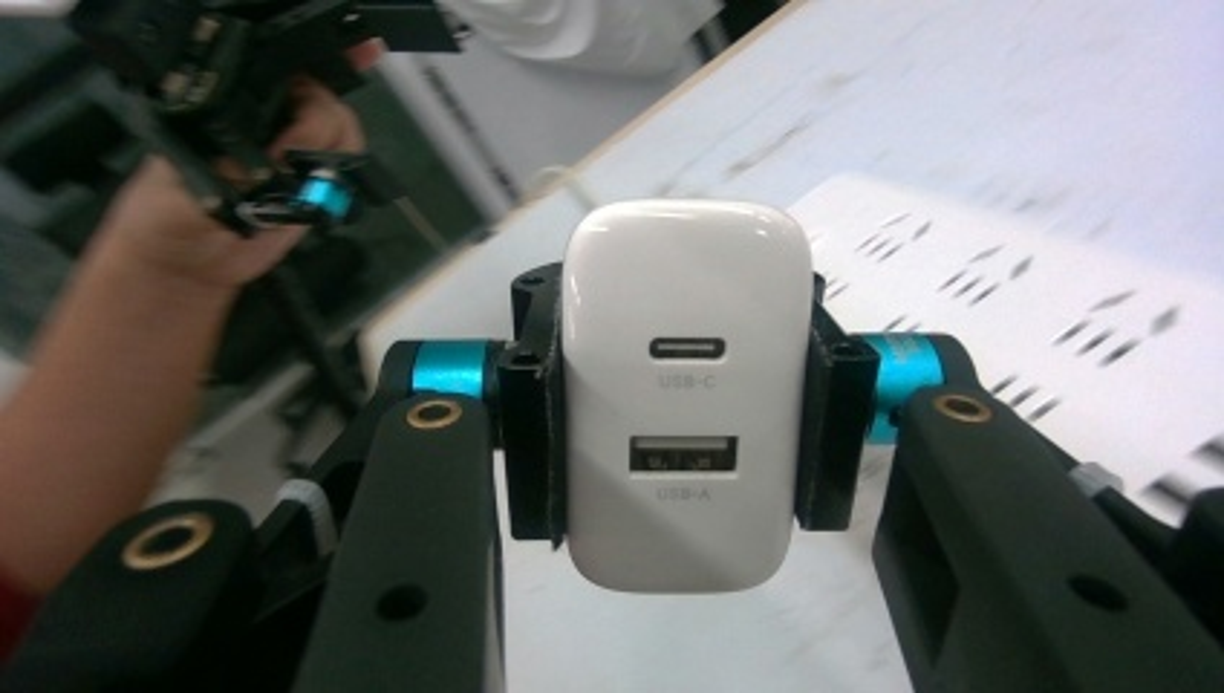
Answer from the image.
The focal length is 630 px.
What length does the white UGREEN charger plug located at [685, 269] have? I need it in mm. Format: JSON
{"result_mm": 58}
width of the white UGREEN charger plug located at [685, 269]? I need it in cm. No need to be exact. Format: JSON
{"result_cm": 3}
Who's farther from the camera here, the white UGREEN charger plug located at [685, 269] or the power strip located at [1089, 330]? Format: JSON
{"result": "power strip"}
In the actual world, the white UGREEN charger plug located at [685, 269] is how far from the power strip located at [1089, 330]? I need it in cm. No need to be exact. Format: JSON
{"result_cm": 14}
